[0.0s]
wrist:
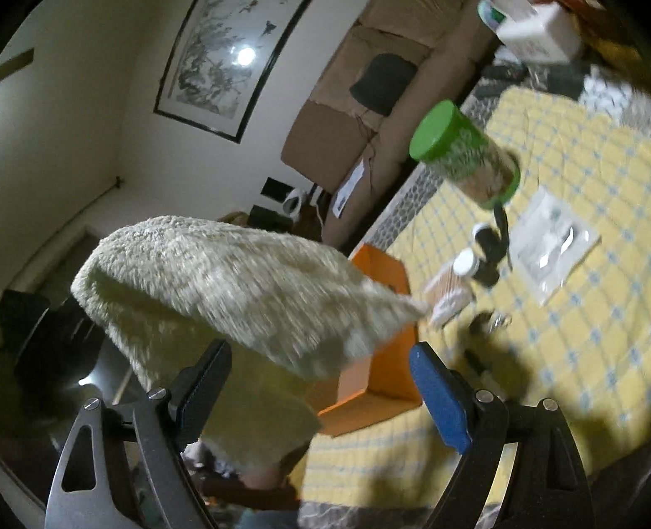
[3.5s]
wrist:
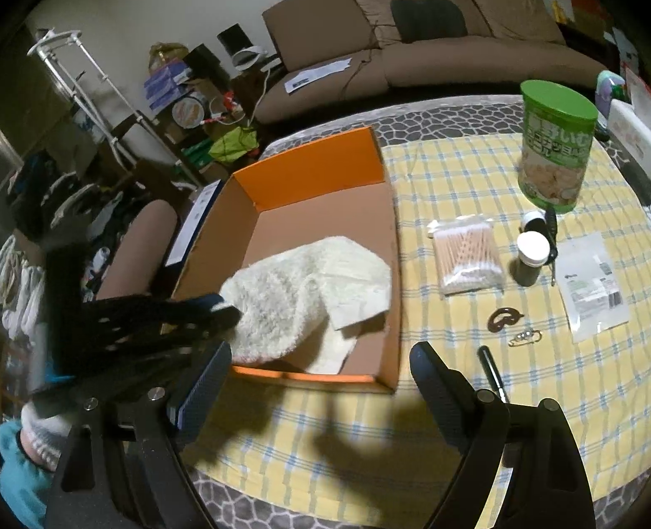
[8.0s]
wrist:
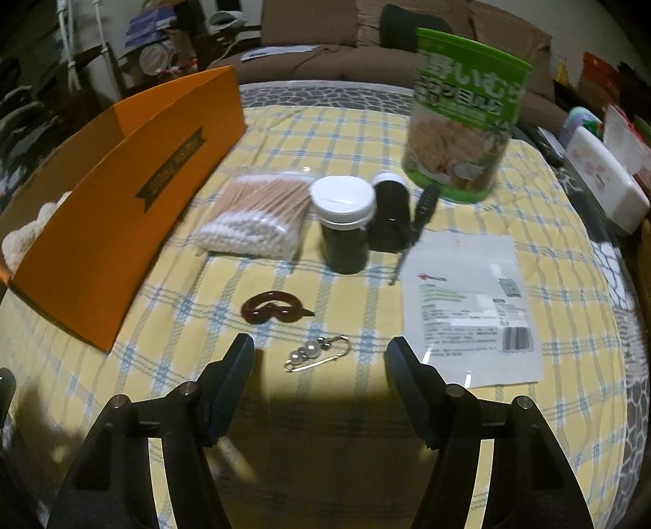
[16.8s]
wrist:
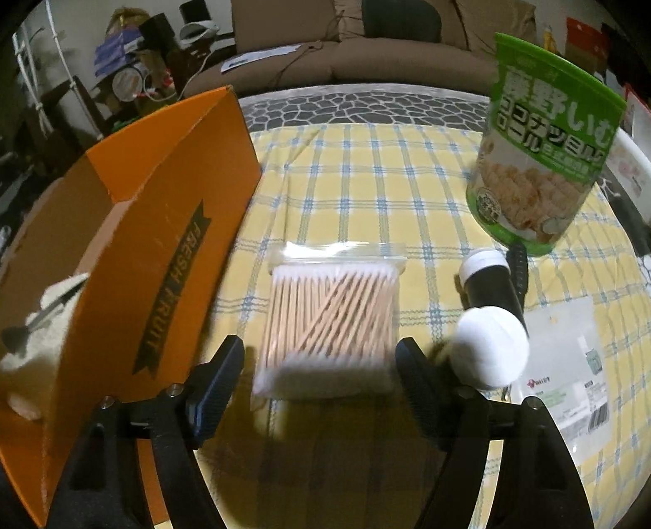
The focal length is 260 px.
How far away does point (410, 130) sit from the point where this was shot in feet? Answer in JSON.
{"answer_ft": 0.8}
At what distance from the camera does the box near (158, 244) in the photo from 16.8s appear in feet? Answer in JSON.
{"answer_ft": 0.3}
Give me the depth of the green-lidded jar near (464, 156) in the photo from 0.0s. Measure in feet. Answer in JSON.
{"answer_ft": 0.9}
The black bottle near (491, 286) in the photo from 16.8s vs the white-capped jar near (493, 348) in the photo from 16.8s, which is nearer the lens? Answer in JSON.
{"answer": "white-capped jar"}
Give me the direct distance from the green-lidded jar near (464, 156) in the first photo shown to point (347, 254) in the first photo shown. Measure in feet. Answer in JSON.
{"answer_ft": 3.6}
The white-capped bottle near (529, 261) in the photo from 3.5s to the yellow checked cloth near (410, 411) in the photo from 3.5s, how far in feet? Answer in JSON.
{"answer_ft": 0.6}
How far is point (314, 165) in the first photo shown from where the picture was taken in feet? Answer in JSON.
{"answer_ft": 5.5}
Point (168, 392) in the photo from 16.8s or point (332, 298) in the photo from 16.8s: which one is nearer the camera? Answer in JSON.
{"answer": "point (168, 392) in the photo from 16.8s"}
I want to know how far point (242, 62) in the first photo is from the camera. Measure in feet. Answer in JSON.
{"answer_ft": 4.6}
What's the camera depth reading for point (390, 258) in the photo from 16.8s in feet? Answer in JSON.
{"answer_ft": 0.5}
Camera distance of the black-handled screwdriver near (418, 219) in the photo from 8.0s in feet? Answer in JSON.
{"answer_ft": 0.6}
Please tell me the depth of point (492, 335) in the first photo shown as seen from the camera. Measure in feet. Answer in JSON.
{"answer_ft": 0.8}
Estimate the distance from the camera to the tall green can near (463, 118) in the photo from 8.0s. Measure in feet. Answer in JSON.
{"answer_ft": 0.5}
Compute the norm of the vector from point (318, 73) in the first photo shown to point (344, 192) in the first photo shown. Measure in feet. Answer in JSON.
{"answer_ft": 3.2}
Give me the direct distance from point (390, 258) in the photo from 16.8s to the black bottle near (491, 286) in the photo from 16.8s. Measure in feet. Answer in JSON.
{"answer_ft": 0.2}
